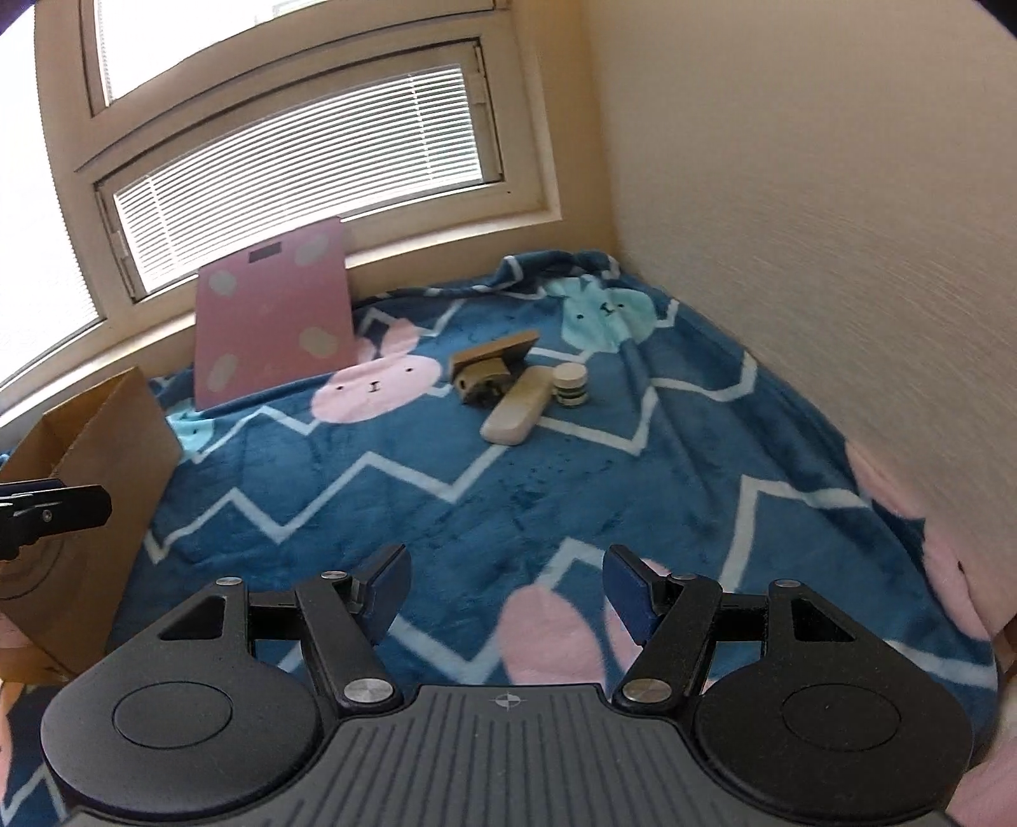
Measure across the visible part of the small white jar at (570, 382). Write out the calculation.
Actual size ≈ 4.0 cm
Edge pixels: (570, 362), (570, 405)
Size in pixels = 405 - 362 = 43 px
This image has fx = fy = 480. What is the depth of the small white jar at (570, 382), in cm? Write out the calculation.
Depth = focal length × actual size / size in pixels = 480 × 4.0 / 43 = 44.7 cm
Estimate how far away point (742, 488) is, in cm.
32.1
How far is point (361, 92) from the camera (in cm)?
56.2
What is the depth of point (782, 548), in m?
0.273
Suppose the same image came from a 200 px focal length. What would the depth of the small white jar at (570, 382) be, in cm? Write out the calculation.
Depth = focal length × actual size / size in pixels = 200 × 4.0 / 43 = 18.6 cm
